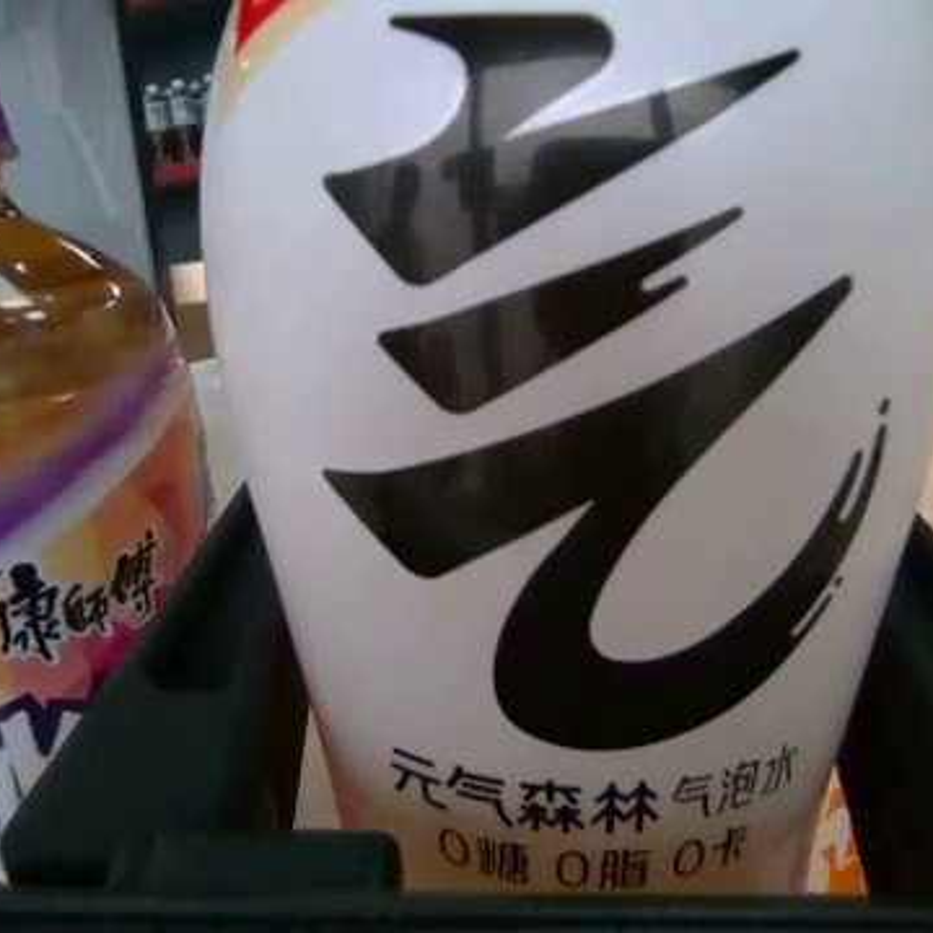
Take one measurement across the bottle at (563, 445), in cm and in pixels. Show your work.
True span ≈ 5.9 cm
Endpoints: (242, 445), (931, 445)
Apparent span = 931 - 242 = 689 px
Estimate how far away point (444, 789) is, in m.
0.080
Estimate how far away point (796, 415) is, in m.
0.062
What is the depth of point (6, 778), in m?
0.111
